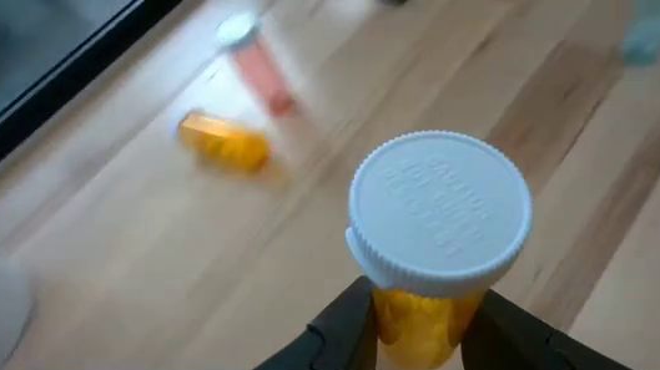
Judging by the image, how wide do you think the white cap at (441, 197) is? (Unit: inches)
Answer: Something like 1.1 inches.
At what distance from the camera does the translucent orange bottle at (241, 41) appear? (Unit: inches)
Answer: 8.9 inches.
